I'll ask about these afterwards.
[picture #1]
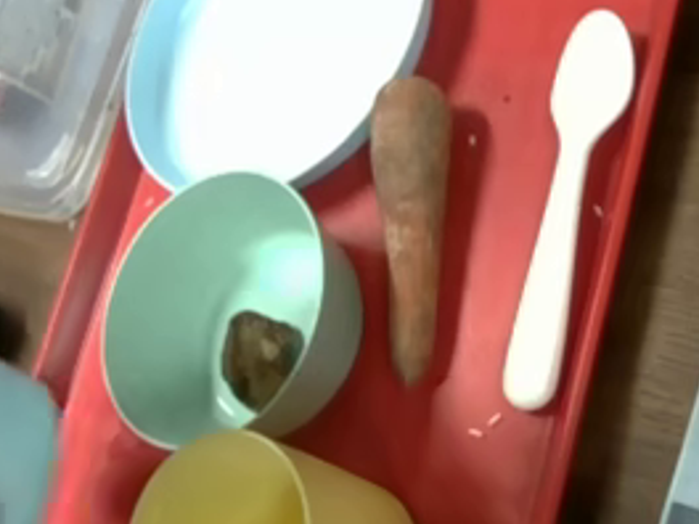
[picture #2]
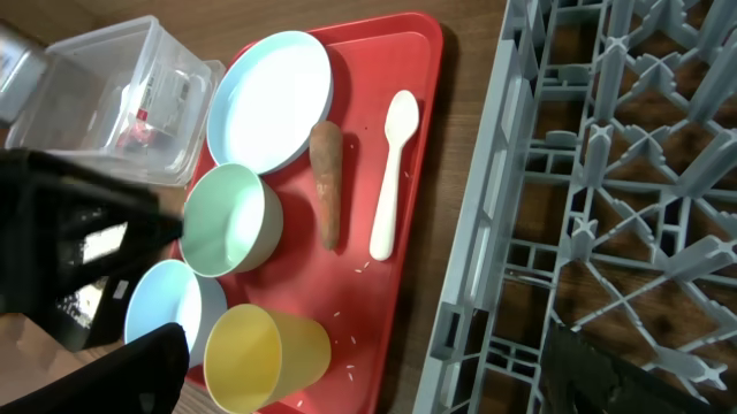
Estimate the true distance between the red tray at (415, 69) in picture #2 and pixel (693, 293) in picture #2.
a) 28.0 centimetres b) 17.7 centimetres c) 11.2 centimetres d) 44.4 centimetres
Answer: a
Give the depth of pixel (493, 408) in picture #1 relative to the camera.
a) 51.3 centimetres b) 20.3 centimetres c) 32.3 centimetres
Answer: c
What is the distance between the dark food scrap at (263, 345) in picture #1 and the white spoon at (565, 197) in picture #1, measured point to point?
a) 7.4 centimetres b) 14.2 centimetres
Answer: b
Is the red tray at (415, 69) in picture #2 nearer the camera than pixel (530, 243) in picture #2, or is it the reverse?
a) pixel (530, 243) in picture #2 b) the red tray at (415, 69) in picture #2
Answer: a
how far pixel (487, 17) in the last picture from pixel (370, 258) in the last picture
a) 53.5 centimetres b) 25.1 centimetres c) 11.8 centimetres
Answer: b
